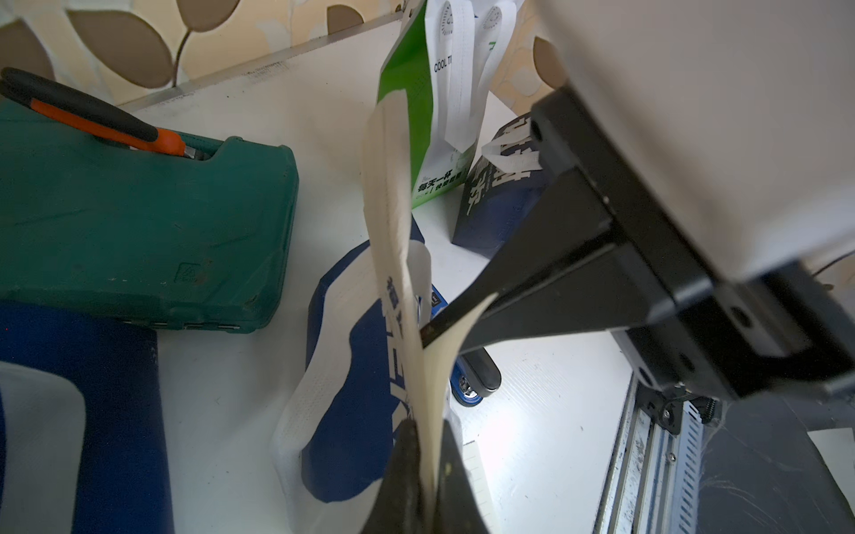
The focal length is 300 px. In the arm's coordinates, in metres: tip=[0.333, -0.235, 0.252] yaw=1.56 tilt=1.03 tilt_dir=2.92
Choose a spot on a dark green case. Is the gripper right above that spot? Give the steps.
Dark green case: at (144, 238)
Where the gripper would land: (348, 445)
Gap right in the picture ≈ -0.194 m
Gap up in the picture ≈ 0.141 m
Picture right, in the arm's axes = (cos(yaw), sin(yaw)) = (cos(1.56), sin(1.56)) = (0.011, 1.000)
Picture up, in the arm's axes = (-sin(yaw), cos(yaw)) = (-1.000, 0.011)
Move = gap right · picture right + gap up · picture up = -0.194 · (0.011, 1.000) + 0.141 · (-1.000, 0.011) = (-0.143, -0.192) m
Goal = tip + move = (0.333, -0.235) + (-0.143, -0.192) = (0.190, -0.427) m
Distance to move = √((-0.143)² + (-0.192)²) = 0.239 m
Lined up (within 0.02 m)? 0.239 ≥ 0.02, so no
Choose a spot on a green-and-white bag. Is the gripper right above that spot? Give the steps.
Green-and-white bag: at (449, 49)
Where the gripper would land: (348, 445)
Gap right in the picture ≈ 0.030 m
Gap up in the picture ≈ 0.288 m
Picture right, in the arm's axes = (cos(yaw), sin(yaw)) = (cos(1.56), sin(1.56)) = (0.011, 1.000)
Picture up, in the arm's axes = (-sin(yaw), cos(yaw)) = (-1.000, 0.011)
Move = gap right · picture right + gap up · picture up = 0.030 · (0.011, 1.000) + 0.288 · (-1.000, 0.011) = (-0.288, 0.033) m
Goal = tip + move = (0.333, -0.235) + (-0.288, 0.033) = (0.045, -0.202) m
Distance to move = √((-0.288)² + 0.033²) = 0.290 m
Lined up (within 0.02 m)? 0.290 ≥ 0.02, so no
